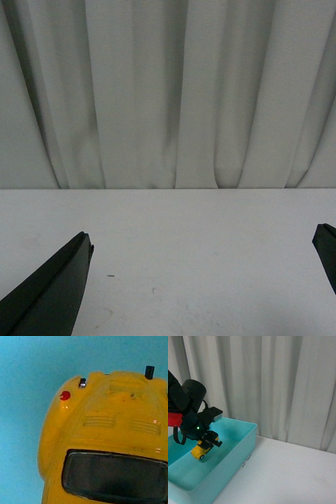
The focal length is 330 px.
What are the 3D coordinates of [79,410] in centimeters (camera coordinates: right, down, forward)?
(-0.1, -0.2, 8.7)

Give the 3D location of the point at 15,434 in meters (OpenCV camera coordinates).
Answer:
(-0.036, 0.008, 0.171)

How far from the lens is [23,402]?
173 mm

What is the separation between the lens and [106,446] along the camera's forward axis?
0.079 m

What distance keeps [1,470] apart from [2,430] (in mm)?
21

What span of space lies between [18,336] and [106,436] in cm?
11.6

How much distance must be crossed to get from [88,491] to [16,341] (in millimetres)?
123

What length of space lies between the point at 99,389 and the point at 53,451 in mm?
21

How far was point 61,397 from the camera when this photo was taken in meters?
0.091

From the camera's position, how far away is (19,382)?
17.4 centimetres

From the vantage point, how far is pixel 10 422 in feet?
0.567

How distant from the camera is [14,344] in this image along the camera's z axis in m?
0.177

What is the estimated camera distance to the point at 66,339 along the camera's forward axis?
171mm

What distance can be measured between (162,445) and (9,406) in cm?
11.2

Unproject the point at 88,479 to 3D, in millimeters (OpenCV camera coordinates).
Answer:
(1, 14, 77)

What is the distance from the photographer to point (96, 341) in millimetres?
167

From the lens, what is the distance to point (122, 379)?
90 mm

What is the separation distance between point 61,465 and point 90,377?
2.9cm
